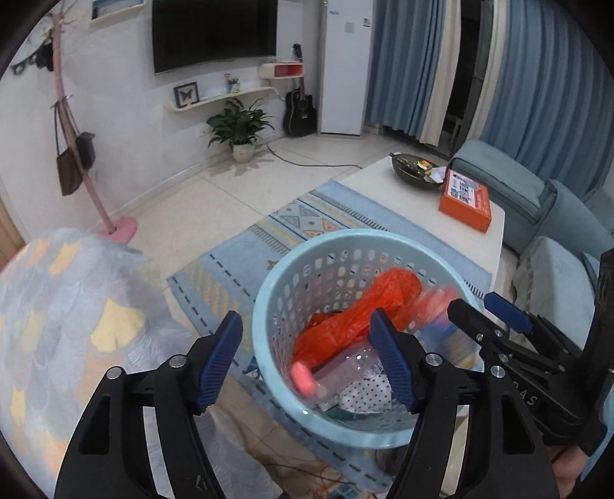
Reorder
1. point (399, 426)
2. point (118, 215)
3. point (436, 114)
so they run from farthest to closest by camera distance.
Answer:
1. point (436, 114)
2. point (118, 215)
3. point (399, 426)

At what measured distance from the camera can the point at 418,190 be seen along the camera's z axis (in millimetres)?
871

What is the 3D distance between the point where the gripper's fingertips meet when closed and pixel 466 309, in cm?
11.3

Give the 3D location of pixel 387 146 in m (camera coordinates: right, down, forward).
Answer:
(0.838, -1.127, 2.186)

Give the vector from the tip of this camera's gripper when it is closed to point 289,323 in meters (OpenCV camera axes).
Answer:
(-0.025, 0.062, 0.192)

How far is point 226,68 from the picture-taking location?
1325mm

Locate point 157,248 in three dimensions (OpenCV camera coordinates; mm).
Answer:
(-843, -37, 1144)

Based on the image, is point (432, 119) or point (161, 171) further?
point (432, 119)

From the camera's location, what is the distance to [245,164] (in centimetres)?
177.1

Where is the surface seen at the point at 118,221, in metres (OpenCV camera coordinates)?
(-1.339, -0.235, 1.267)

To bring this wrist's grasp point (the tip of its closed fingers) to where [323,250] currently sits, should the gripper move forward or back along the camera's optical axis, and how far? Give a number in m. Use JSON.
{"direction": "forward", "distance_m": 0.181}

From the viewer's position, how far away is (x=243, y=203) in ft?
4.658

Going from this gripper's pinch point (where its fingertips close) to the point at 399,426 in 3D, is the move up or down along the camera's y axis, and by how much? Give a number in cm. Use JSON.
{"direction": "down", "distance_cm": 13.1}

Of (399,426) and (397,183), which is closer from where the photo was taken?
(399,426)

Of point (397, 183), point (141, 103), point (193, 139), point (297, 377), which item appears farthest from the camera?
point (193, 139)

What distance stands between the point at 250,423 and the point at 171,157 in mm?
1767

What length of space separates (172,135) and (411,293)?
178.9 centimetres

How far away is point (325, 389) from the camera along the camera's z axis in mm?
296

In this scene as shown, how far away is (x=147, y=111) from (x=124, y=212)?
2.454 ft

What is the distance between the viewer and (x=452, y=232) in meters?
0.715

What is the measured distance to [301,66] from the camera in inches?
65.11

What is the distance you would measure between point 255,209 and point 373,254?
45.29 inches

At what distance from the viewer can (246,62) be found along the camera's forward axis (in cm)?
140.9

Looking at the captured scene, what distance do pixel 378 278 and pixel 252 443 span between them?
37.7cm

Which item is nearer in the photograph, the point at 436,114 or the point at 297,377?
the point at 297,377

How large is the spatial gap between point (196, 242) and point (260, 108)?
140.6cm

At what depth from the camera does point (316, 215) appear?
0.737m
